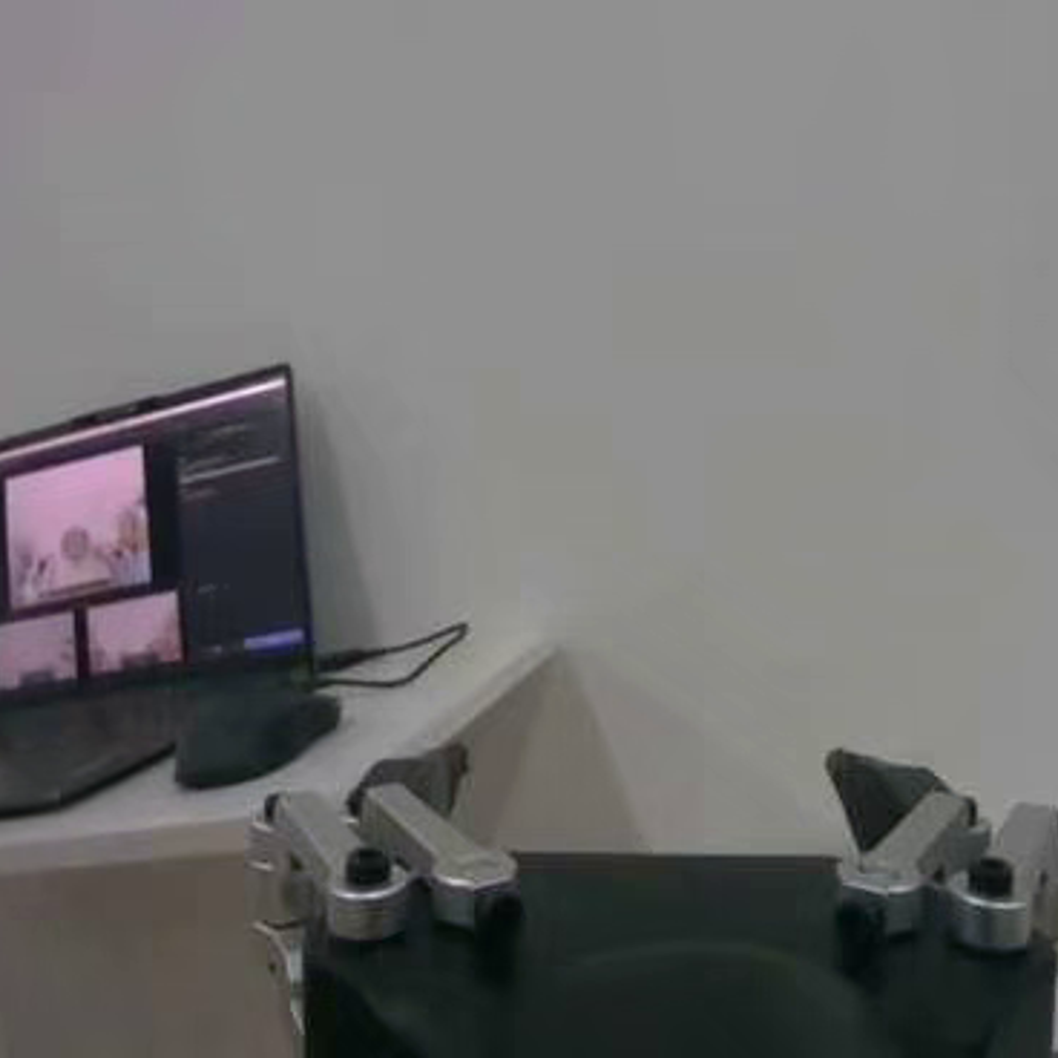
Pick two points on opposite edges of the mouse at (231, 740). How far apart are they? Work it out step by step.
Physical span ≈ 7.2 cm
Edges: (180, 743), (321, 737)
Span in pixels = √((321 - 180)² + (743 - 737)²) = 141 px
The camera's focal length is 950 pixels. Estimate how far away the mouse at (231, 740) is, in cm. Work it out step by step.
Depth = focal length · physical span / span in pixels = 950 · 7.2 / 141 = 48.5 cm
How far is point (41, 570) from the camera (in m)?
0.80
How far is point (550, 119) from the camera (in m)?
0.70
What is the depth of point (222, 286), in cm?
78.4
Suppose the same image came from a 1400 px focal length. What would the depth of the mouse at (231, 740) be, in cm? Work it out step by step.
Depth = focal length · physical span / span in pixels = 1400 · 7.2 / 141 = 71.5 cm
